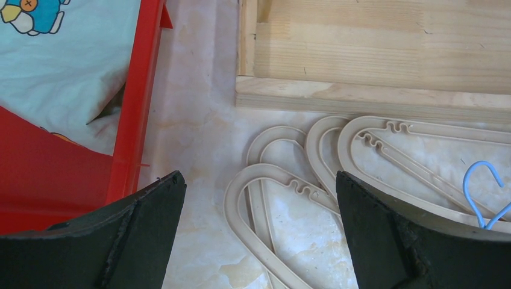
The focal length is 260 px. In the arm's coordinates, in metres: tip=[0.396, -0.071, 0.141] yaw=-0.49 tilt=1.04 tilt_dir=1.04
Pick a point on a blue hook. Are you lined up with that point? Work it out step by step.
Blue hook: at (481, 162)
Where the gripper would land if lowered vertically: (251, 183)
Error right in the picture ~ 0.236 m
Error up in the picture ~ 0.021 m
Picture right, in the arm's axes = (cos(yaw), sin(yaw)) = (cos(-0.49), sin(-0.49)) = (0.882, -0.471)
Picture up, in the arm's axes = (-sin(yaw), cos(yaw)) = (0.471, 0.882)
Move = error right * picture right + error up * picture up = 0.236 * (0.882, -0.471) + 0.021 * (0.471, 0.882) = (0.218, -0.093) m
Goal = tip + move = (0.396, -0.071) + (0.218, -0.093) = (0.614, -0.164) m
Distance to move = sqrt(0.218**2 + (-0.093)**2) = 0.237 m
Lined up (within 0.02 m)? 0.237 >= 0.02, so no
